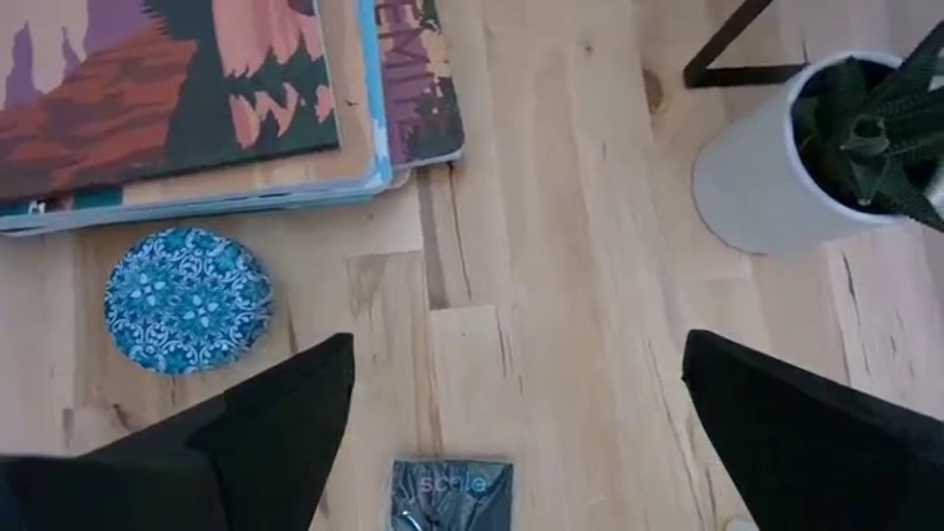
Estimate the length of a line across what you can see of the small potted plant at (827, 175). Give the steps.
Physical size: about 7.4 cm
Edge pixels: (813, 64), (835, 238)
Size in pixels = sqrt((835 - 813)^2 + (238 - 64)^2) = 175 px
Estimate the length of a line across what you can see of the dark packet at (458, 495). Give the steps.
Physical size: about 5.7 cm
Edge pixels: (393, 495), (512, 495)
Size in pixels = 512 - 393 = 119 px
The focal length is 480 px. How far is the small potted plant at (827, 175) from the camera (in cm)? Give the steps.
Depth = focal length * physical size / size in pixels = 480 * 7.4 / 175 = 20.3 cm
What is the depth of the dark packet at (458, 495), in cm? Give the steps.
Depth = focal length * physical size / size in pixels = 480 * 5.7 / 119 = 23.0 cm
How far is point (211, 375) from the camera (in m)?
0.23
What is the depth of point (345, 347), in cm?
9.9
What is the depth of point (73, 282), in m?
0.23
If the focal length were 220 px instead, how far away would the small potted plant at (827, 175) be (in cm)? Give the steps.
Depth = focal length * physical size / size in pixels = 220 * 7.4 / 175 = 9.3 cm
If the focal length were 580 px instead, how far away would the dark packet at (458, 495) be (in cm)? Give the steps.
Depth = focal length * physical size / size in pixels = 580 * 5.7 / 119 = 27.8 cm
